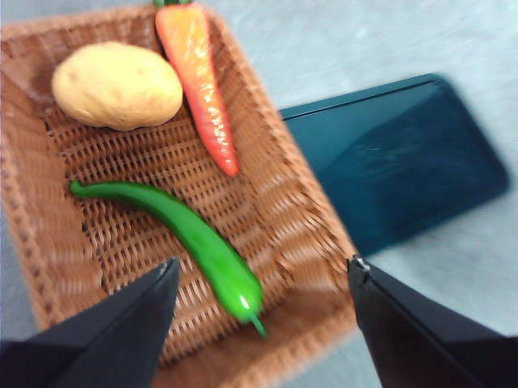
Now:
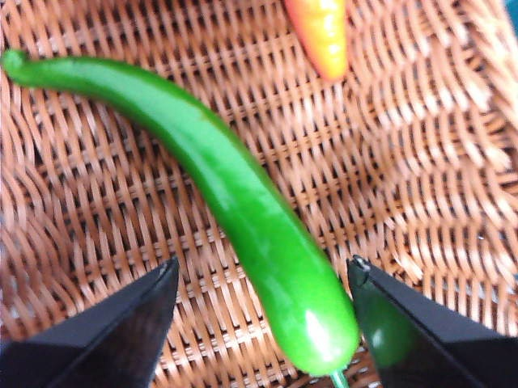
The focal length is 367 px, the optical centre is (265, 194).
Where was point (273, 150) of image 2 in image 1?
[206, 212]
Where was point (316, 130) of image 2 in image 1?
[227, 200]
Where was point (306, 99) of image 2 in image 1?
[219, 186]
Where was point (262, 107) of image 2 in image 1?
[198, 191]
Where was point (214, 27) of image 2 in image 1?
[170, 157]
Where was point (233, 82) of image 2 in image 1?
[182, 181]
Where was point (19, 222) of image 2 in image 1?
[78, 258]
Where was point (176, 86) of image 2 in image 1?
[155, 185]
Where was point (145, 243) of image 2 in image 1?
[142, 266]
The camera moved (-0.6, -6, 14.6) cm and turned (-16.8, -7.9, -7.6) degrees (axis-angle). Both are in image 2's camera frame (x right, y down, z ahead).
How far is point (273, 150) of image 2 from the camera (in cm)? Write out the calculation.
In image 1: (206, 212)
Lens distortion: small
With the camera's turn undone = (206, 212) rotated by (16.8, 7.9, 7.6) degrees = (262, 98)
Parallax in y = 98 - 150 = -52 px
Pixels from centre = 98 - 194 = -96 px
Depth = (focal length * move down - pixels from centre * move ahead) / parallax = (367 * (-6) - (-96) * 14.6) / (-52) = (-2202 - (-1401.6)) / (-52) = -800.4 / (-52) = 15.4 cm
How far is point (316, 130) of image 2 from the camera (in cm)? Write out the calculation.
In image 1: (227, 200)
Lens distortion: small
With the camera's turn undone = (227, 200) rotated by (16.8, 7.9, 7.6) degrees = (284, 88)
Parallax in y = 88 - 130 = -42 px
Pixels from centre = 88 - 194 = -106 px
Depth = (focal length * move down - pixels from centre * move ahead) / parallax = (367 * (-6) - (-106) * 14.6) / (-42) = (-2202 - (-1547.6)) / (-42) = -654.4 / (-42) = 15.6 cm
